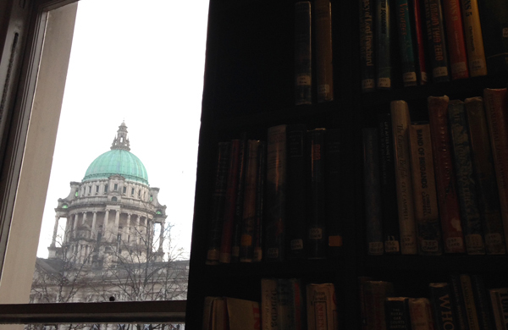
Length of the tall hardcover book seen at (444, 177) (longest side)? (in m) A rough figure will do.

Approximately 0.23 metres

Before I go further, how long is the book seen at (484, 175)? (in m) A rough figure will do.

Approximately 0.23 metres

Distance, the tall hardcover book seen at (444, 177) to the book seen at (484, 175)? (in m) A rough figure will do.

Approximately 0.06 metres

